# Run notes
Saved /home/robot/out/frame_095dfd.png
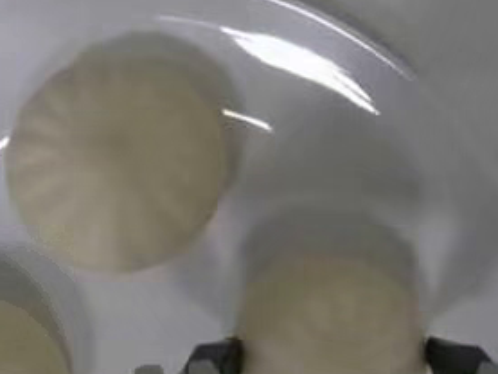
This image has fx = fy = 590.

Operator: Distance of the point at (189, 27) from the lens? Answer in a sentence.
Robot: I'd estimate 22.4 cm.
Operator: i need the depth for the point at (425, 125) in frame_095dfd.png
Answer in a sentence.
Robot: It's about 22.4 cm away.
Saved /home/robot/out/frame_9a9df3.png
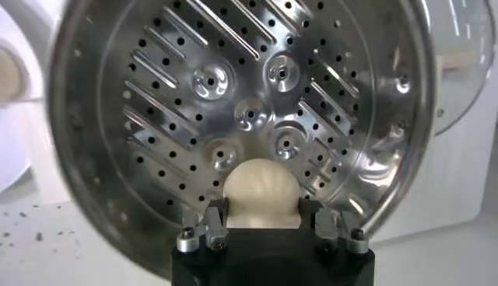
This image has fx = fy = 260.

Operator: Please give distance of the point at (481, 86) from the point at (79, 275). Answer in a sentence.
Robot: The distance is about 77.6 cm.
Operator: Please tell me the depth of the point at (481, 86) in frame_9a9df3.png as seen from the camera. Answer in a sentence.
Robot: That's 47.4 cm.
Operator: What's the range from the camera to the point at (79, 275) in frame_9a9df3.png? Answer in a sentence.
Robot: The camera is 40.2 cm from the point at (79, 275) in frame_9a9df3.png.
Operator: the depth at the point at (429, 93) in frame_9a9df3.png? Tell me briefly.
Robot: Maybe 24.1 cm.
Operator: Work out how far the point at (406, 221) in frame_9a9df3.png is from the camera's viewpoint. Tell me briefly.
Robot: Depth: 51.9 cm.
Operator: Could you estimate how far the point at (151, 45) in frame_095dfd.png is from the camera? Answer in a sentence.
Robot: It's about 22.6 cm away.
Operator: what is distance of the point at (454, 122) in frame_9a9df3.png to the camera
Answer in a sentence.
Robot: It's 48.1 cm away.
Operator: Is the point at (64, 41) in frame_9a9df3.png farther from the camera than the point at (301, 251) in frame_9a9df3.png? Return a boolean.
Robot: True
